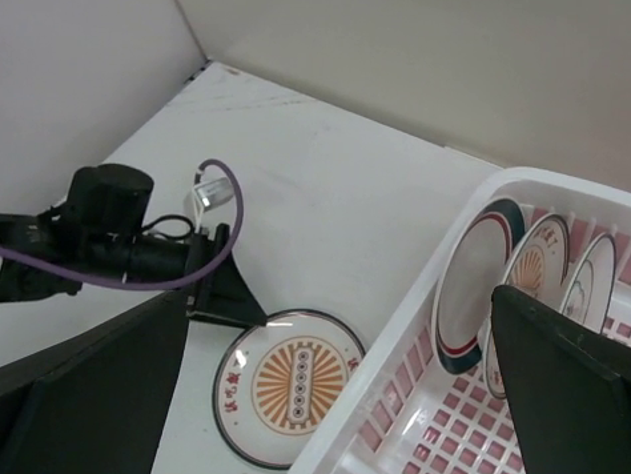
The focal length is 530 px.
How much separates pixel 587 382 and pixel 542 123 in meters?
0.588

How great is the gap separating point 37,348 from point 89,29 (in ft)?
1.593

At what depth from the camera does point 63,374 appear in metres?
0.091

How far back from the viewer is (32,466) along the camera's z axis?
0.083 metres

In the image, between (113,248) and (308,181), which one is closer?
(113,248)

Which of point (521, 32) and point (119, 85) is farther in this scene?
point (119, 85)

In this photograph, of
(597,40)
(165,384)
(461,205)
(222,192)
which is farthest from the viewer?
(461,205)

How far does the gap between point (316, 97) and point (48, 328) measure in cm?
51.7

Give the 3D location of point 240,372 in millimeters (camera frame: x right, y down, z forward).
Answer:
(-86, 155, 615)

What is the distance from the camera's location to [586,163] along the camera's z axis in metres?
0.605

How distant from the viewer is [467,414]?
520 mm

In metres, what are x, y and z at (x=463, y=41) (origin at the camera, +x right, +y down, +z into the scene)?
(0.170, -0.223, 0.587)

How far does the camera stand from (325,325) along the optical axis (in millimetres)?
619

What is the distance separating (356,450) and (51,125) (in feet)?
2.323

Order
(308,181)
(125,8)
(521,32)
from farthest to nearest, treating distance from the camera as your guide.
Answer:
(125,8)
(308,181)
(521,32)

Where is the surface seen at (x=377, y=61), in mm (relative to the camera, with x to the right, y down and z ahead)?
(85, -238, 708)

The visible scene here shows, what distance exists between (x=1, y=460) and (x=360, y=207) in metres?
0.647

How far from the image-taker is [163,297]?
14.0cm

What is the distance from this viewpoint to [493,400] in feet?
1.709

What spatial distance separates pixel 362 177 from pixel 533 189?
282 millimetres

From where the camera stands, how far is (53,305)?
2.439 ft

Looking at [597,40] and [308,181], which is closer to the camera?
[597,40]

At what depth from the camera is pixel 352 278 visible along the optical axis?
25.76 inches
